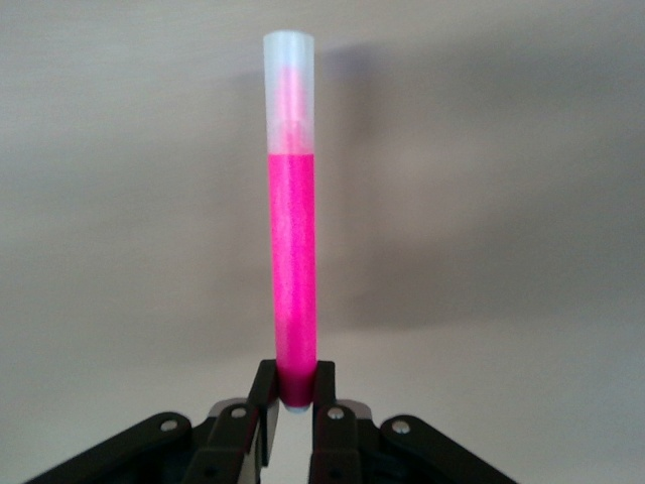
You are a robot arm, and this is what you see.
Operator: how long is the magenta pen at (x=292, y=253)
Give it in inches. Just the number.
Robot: 5.1
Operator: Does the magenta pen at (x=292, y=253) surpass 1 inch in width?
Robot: no
